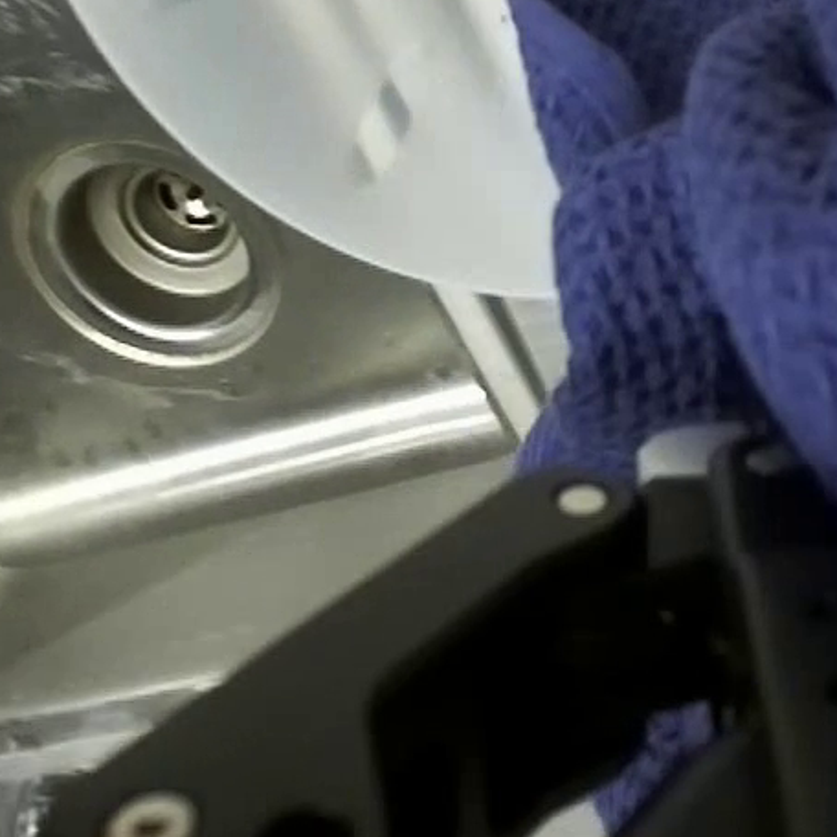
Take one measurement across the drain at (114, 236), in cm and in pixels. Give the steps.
Real size ≈ 11.4 cm
Opposite edges: (34, 178), (255, 339)
Size in pixels = sqrt((255 - 34)^2 + (339 - 178)^2) = 273 px
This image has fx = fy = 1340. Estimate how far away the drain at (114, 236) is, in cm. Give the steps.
Distance from the camera = focal length * real size / size in pixels = 1340 * 11.4 / 273 = 56.0 cm
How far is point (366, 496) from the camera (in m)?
0.574
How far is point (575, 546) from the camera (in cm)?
11.1
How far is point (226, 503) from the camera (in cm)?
59.9
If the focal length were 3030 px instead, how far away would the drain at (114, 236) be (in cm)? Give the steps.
Distance from the camera = focal length * real size / size in pixels = 3030 * 11.4 / 273 = 126.5 cm
